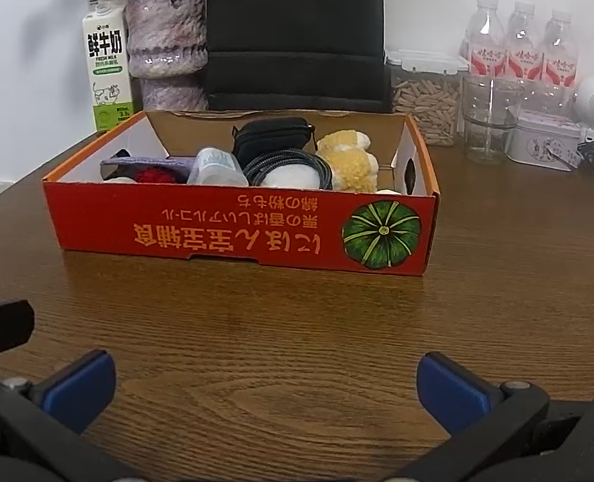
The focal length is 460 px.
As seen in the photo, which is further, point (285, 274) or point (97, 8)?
point (97, 8)

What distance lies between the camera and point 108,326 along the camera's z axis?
12.26 inches

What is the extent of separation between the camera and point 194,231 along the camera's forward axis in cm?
36.5

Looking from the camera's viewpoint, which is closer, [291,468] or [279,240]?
[291,468]

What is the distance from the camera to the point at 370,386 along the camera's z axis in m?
0.27

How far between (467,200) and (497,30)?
31.8 cm

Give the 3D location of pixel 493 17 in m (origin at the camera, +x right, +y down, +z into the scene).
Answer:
(0.299, -0.334, 0.595)

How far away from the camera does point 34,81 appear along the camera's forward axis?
82.8cm

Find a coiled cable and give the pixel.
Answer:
[283,157]

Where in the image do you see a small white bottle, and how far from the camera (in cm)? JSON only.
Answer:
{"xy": [214, 167], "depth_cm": 37.9}

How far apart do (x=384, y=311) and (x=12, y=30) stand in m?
0.94

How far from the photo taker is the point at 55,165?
0.61 m

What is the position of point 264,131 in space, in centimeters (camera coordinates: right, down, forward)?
(-2.9, -10.1, 42.0)

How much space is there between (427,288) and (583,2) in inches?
23.73

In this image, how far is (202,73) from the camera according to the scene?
698 millimetres

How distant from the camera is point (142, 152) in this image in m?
0.53

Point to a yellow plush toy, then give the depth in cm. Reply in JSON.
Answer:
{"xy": [348, 164], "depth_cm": 42.9}

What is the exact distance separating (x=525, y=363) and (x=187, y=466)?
22.0 centimetres

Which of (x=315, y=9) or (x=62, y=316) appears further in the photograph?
(x=315, y=9)

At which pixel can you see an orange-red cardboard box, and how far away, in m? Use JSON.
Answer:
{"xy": [242, 232], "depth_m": 0.361}

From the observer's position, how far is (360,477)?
21.2cm
